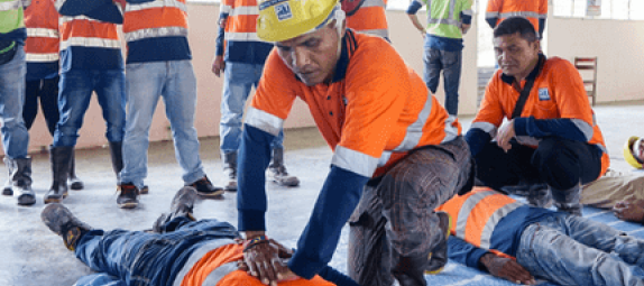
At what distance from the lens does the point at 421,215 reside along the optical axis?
2186 mm

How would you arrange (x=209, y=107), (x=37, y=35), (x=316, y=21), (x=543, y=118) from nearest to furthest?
(x=316, y=21), (x=543, y=118), (x=37, y=35), (x=209, y=107)

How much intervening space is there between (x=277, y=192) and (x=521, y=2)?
3.83 m

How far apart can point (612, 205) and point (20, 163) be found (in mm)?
3615

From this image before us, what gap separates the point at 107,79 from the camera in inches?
171

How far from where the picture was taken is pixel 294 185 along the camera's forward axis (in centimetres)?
473

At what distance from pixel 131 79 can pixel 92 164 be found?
199 centimetres

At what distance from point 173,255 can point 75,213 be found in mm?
1917

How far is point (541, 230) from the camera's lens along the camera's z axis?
2.69 metres

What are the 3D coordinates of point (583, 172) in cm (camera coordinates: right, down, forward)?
(123, 14, 331)

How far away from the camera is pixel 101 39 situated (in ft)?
14.0

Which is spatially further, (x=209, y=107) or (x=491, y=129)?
(x=209, y=107)

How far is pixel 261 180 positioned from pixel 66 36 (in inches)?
113

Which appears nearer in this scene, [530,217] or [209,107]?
[530,217]

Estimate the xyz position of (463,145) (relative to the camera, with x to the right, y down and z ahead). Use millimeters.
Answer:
(498, 8, 2449)

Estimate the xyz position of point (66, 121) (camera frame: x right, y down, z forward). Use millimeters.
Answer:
(-1675, -140, 4285)

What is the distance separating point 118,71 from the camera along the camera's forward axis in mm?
4360

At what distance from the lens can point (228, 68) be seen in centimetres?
457

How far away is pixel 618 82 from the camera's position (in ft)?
42.7

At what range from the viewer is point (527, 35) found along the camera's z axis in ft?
10.6

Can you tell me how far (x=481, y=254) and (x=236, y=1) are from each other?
2507mm

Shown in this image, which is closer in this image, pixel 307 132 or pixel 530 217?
pixel 530 217

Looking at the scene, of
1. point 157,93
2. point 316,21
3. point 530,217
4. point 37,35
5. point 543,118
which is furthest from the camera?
point 37,35
